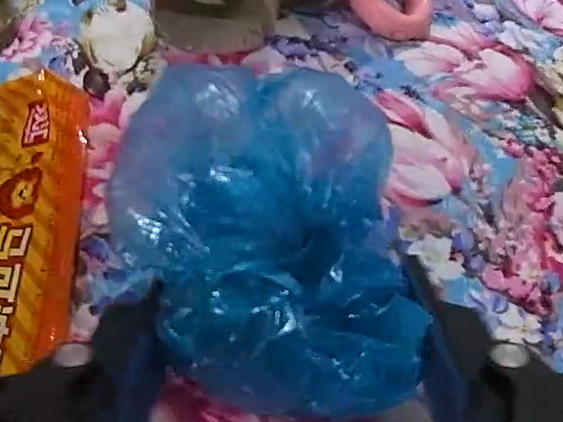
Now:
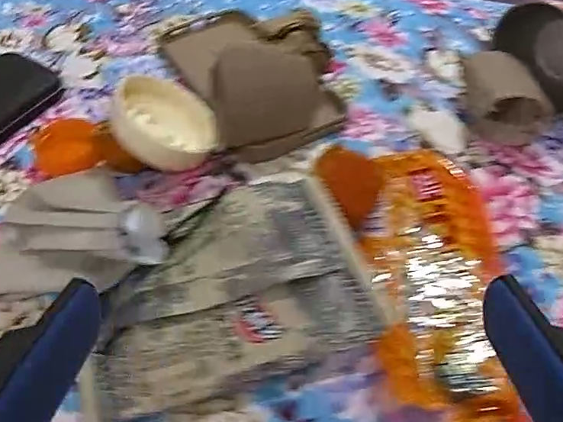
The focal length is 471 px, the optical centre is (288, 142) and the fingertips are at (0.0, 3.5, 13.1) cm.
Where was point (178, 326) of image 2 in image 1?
out of view
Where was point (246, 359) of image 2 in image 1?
out of view
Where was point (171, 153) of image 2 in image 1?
out of view
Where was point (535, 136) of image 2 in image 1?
[269, 37]
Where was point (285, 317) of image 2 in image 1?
out of view
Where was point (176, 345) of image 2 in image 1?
out of view
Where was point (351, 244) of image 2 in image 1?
out of view
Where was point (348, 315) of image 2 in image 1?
out of view
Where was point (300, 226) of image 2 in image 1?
out of view
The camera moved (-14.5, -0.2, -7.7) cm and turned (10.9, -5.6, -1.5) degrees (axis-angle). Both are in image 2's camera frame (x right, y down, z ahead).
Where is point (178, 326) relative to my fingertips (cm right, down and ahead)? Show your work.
Same point in image 1: out of view, so can't triangulate
Depth ≈ 16.9 cm
Right of the camera ≈ -4.3 cm
Down from the camera ≈ 7.2 cm
From the fingertips = (right, down, depth) - fingertips = (-4.3, 7.2, 16.9) - (0.0, 3.5, 13.1) = (-4.3, 3.7, 3.8) cm
Between the fingers? no
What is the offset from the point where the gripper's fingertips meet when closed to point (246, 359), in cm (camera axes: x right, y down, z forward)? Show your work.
Same point in image 1: out of view, so can't triangulate
Depth ≈ 16.0 cm
Right of the camera ≈ -1.6 cm
Down from the camera ≈ 8.0 cm
From the fingertips = (right, down, depth) - fingertips = (-1.6, 8.0, 16.0) - (0.0, 3.5, 13.1) = (-1.6, 4.5, 2.9) cm
Between the fingers? no
